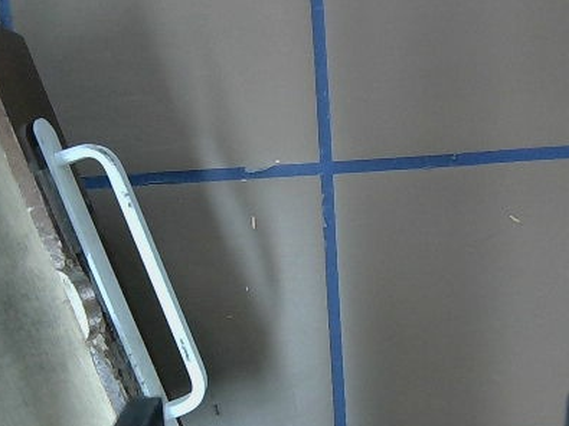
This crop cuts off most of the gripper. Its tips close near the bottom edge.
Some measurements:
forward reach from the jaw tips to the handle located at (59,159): 214 mm.
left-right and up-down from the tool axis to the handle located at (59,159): Left by 154 mm / up by 44 mm.
